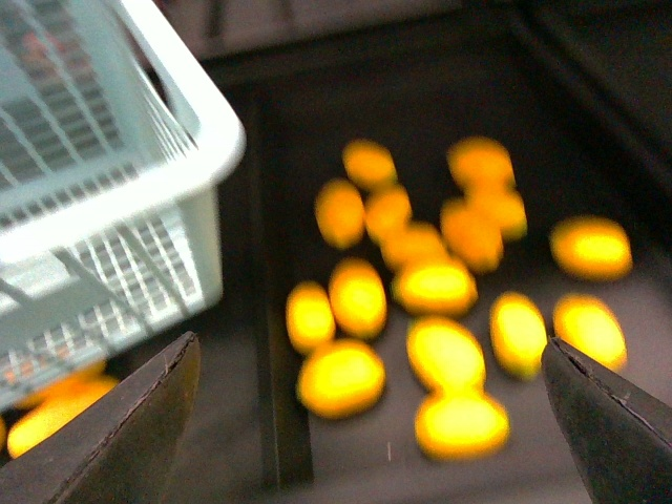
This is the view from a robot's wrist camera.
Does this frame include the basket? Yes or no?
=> yes
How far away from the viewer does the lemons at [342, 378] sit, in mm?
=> The lemons at [342, 378] sits about 423 mm away.
